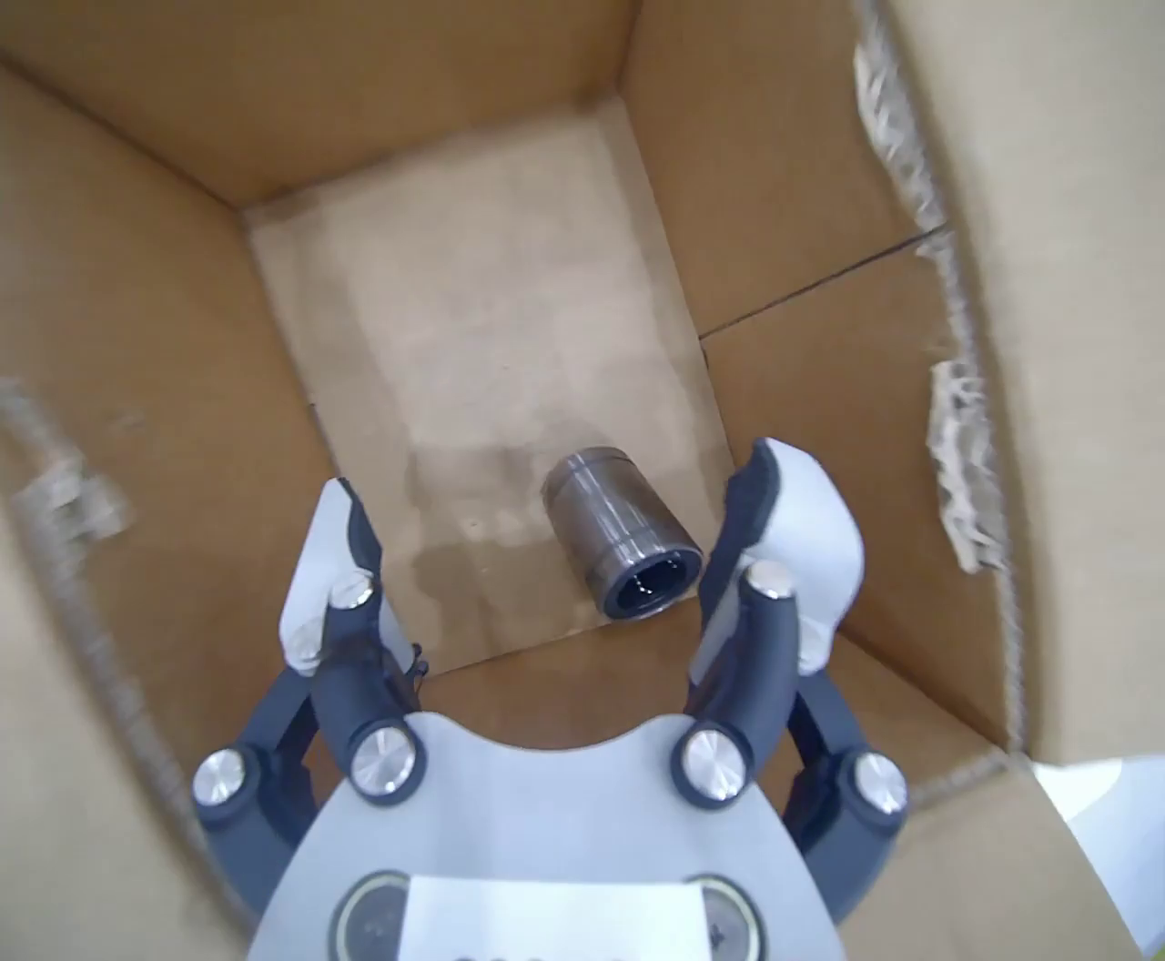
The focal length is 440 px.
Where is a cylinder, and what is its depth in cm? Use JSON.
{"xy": [629, 549], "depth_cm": 18.0}
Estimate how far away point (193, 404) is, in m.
0.15
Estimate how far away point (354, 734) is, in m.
0.06
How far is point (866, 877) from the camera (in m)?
0.06
